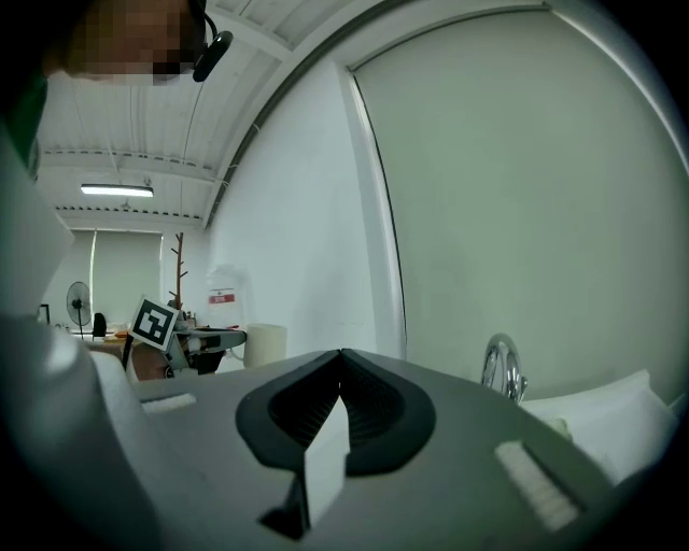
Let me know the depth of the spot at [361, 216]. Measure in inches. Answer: 20.7in.
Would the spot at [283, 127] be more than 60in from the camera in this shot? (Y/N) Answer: N.
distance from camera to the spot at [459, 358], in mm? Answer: 389mm.
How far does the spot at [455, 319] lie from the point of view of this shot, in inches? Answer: 16.0in.
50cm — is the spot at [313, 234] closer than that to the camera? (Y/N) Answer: N.
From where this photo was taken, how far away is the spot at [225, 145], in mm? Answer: 1516mm.
